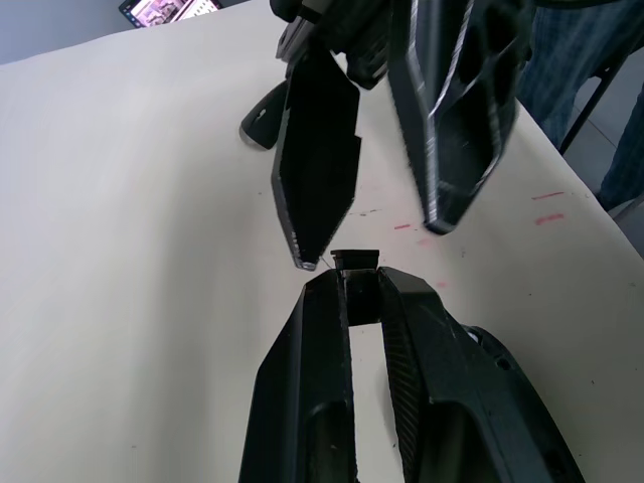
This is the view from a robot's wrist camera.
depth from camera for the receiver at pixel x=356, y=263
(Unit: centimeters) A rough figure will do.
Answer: 10 cm.
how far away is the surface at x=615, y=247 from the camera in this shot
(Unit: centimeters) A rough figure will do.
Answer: 25 cm.
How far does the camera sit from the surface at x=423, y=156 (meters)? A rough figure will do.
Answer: 0.07 m.
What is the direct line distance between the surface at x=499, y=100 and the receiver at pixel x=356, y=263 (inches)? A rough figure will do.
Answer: 2 in.
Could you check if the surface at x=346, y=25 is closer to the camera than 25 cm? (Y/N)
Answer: Y.
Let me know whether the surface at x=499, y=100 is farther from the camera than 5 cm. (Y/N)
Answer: Y.
